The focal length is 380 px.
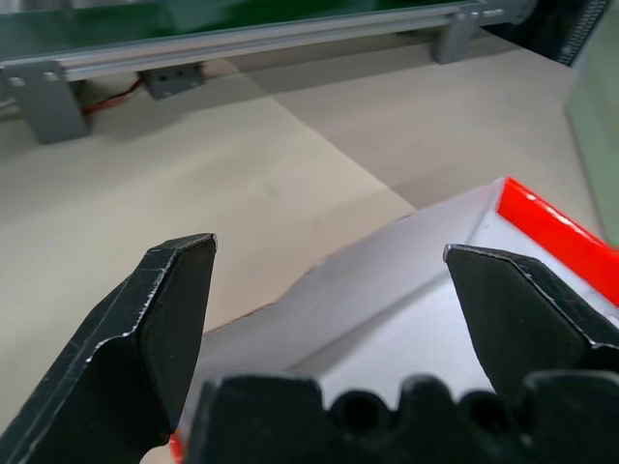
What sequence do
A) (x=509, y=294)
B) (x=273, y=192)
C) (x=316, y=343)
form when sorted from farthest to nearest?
1. (x=273, y=192)
2. (x=316, y=343)
3. (x=509, y=294)

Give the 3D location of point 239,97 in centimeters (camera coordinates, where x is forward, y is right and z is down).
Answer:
(40.8, -7.1, -14.5)

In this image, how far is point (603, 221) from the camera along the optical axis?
296mm

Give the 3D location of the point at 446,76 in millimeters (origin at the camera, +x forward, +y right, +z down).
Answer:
(480, 179, -197)

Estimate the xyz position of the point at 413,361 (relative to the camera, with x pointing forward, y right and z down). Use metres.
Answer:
(0.213, 0.060, 0.072)

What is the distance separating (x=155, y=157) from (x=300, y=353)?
22.0cm

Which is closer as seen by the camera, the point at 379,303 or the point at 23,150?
the point at 379,303

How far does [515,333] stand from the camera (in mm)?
75

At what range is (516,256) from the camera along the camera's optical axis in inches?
3.15

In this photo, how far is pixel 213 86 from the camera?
41.9 cm

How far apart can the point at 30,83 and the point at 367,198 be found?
0.914 feet

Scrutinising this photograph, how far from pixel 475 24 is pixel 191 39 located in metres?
0.364

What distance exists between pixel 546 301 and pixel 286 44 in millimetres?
377

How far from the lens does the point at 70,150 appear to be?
0.325 m

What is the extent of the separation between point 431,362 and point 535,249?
8.4 cm

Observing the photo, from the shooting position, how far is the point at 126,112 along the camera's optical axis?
0.371 metres

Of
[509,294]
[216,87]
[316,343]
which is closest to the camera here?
[509,294]

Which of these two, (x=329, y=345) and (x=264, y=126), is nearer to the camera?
(x=329, y=345)

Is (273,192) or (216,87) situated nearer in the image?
(273,192)

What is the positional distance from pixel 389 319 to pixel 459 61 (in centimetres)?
43.5

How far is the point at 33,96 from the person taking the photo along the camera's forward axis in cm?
29.8

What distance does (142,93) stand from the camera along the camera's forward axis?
39.5 centimetres

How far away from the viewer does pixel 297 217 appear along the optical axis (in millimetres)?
290
